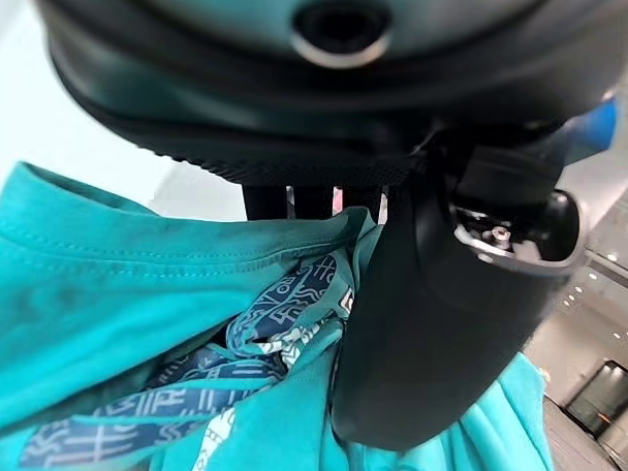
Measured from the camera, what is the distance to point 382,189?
10.8cm

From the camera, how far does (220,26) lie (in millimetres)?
42

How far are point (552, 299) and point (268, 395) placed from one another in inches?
2.83

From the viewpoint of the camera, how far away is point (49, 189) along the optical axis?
0.078 meters

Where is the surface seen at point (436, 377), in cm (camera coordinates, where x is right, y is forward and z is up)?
(2.5, 6.3, -3.0)

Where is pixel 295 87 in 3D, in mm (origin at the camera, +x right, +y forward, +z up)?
(-3, 48, 22)

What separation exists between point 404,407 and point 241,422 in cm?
4.5

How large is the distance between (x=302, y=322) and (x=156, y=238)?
0.046 metres

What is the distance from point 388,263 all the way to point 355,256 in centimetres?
4.2

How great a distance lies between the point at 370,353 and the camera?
0.068 m

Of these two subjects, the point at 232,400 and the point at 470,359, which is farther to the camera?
the point at 232,400

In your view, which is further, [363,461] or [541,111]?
[363,461]

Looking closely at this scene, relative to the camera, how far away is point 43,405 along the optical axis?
84mm

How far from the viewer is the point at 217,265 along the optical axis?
92mm

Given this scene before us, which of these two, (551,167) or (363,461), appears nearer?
(551,167)

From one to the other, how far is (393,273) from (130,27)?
2.14 inches

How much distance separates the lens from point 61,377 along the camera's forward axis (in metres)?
0.086

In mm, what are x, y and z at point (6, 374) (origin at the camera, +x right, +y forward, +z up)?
(-79, 84, -36)

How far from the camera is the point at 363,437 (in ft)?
0.259

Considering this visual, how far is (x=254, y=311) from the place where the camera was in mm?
91

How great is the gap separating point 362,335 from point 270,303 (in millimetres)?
33
